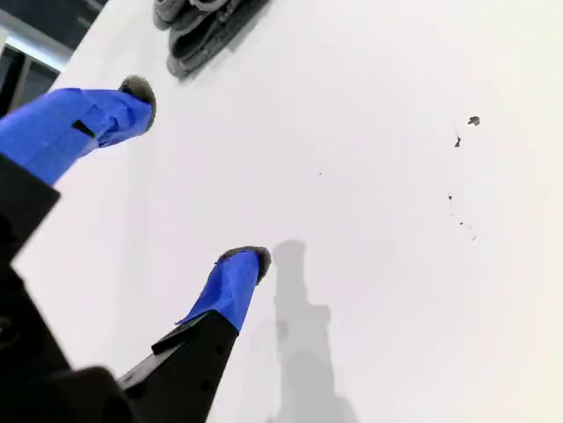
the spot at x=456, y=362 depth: 5 in
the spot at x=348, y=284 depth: 6 in
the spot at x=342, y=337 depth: 6 in
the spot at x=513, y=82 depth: 5 in
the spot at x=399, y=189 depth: 6 in
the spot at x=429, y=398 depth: 5 in
